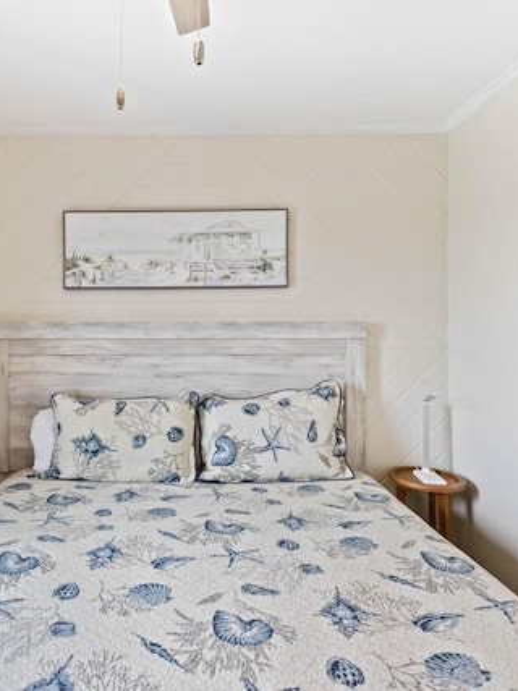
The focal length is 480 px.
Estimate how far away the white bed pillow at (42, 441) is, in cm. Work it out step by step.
Endpoints: (42, 408), (42, 474)
True size ≈ 32.8 cm
Size in pixels = 474 − 408 = 66 px
Distance = focal length × true size / size in pixels = 480 × 32.8 / 66 = 238.5 cm
